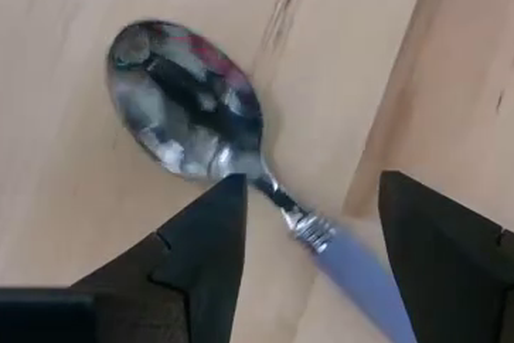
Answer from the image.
If someone looked at this image through the back of the sheet, on which side of the spoon seen at (187, 108) would they see the purple-blue handle seen at (349, 261), left or right?
(A) left
(B) right
(A) left
If the camera rolled a full turn around its lens axis, which side of the image would the purple-blue handle seen at (349, 261) be on, left or right?
(A) left
(B) right
(B) right
